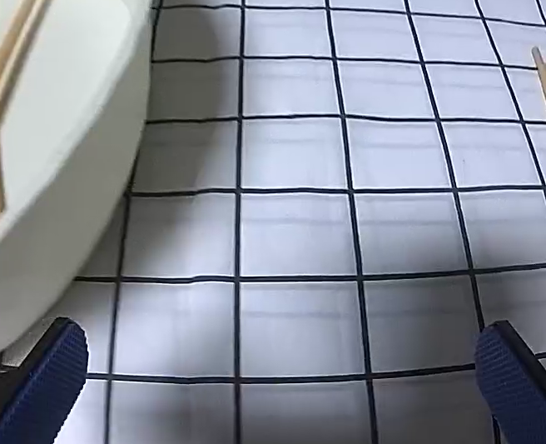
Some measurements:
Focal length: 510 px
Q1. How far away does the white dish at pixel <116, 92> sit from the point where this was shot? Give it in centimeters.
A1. 14.1 centimeters

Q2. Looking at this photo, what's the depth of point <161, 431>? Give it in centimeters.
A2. 16.7 centimeters

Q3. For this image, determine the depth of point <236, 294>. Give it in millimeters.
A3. 193 millimeters

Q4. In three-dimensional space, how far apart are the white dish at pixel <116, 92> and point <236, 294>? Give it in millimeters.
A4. 89 millimeters

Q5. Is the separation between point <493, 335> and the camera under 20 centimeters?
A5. yes

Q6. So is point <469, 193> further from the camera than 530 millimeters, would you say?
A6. no

